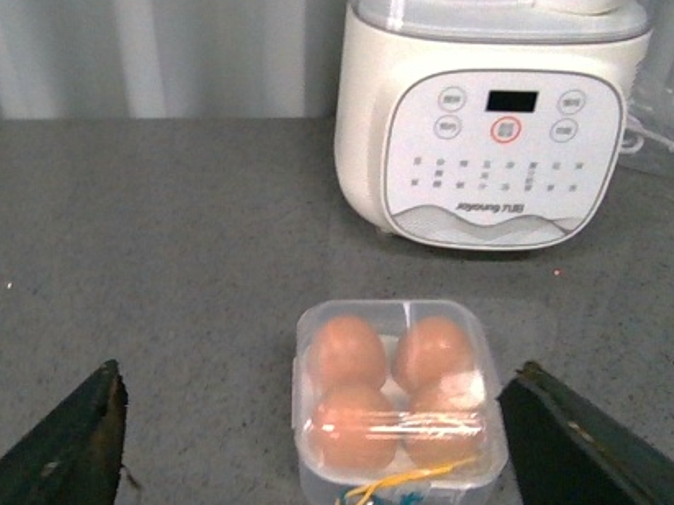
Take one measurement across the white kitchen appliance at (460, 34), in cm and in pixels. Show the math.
True span: about 19.4 cm
Opposite edges: (346, 22), (643, 54)
Apparent span = sqrt((643 - 346)^2 + (54 - 22)^2) = 299 px
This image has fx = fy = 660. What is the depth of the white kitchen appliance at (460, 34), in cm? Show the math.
Distance from the camera = focal length * true span / apparent span = 660 * 19.4 / 299 = 42.8 cm
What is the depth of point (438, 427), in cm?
29.7
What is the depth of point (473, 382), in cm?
31.2
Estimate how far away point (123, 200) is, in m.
0.588
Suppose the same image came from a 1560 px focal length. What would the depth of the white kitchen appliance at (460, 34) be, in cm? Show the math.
Distance from the camera = focal length * true span / apparent span = 1560 * 19.4 / 299 = 101.2 cm
